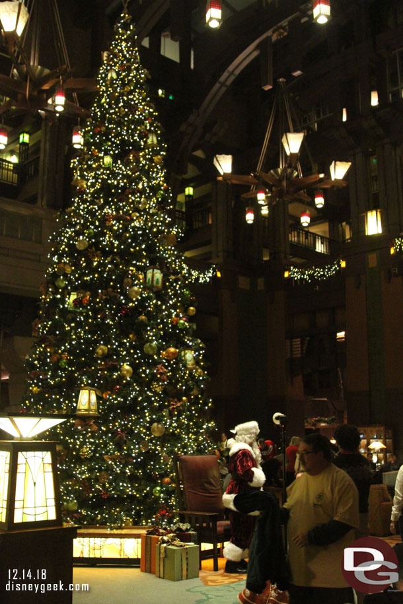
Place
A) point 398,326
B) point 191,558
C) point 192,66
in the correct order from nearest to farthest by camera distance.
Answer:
point 191,558
point 398,326
point 192,66

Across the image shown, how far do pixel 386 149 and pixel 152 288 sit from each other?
9.52 meters

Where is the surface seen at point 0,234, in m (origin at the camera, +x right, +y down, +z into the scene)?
(-3.83, -1.30, 11.21)

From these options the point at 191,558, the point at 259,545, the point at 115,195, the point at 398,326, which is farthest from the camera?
the point at 398,326

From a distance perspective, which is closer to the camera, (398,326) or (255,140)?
(398,326)

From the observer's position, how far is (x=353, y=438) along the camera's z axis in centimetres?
343

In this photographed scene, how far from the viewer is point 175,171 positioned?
593 inches

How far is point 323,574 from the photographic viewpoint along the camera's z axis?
2.47 meters

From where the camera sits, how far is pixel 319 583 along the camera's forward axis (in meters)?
2.48

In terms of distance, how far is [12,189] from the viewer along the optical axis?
1558cm

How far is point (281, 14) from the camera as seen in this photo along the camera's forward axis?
11875 millimetres

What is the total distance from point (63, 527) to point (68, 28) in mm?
12187

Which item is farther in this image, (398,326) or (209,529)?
(398,326)

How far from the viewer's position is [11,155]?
1653 cm

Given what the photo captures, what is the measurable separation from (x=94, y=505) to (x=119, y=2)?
36.8ft

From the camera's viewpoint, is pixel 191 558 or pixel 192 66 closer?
pixel 191 558

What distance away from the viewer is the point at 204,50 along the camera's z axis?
52.0 ft

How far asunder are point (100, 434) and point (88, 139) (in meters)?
3.85

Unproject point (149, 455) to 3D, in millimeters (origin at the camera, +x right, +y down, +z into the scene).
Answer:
(-577, 1712, 6535)

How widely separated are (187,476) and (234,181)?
17.1ft

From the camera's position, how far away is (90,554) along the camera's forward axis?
5.89 metres

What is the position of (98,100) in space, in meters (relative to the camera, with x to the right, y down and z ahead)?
(-1.41, -2.74, 7.99)

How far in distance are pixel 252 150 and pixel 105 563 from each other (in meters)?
13.5
